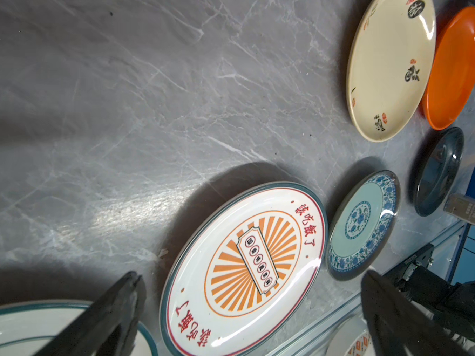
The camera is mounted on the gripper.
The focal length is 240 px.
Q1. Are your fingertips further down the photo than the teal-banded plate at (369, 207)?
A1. Yes

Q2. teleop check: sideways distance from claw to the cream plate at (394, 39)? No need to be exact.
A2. Right by 162 mm

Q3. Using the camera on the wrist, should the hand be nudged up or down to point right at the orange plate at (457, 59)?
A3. Up

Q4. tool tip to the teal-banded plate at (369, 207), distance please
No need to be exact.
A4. 292 mm

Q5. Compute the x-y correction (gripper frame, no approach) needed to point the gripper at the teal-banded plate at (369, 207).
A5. Right by 169 mm and down by 129 mm

